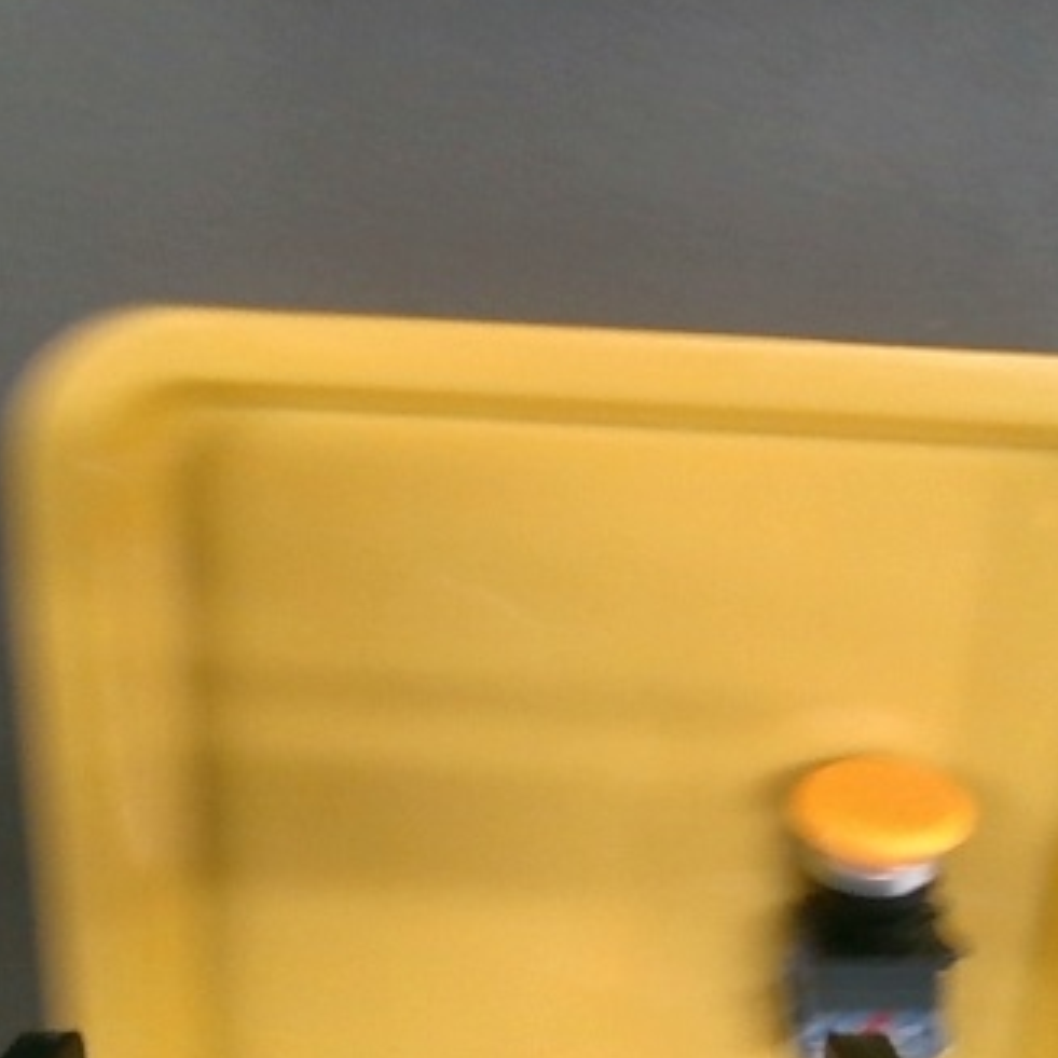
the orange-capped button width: 1.7 inches
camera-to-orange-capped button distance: 11.3 inches
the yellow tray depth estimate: 11.9 inches
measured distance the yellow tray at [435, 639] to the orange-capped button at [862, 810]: 4.2 inches
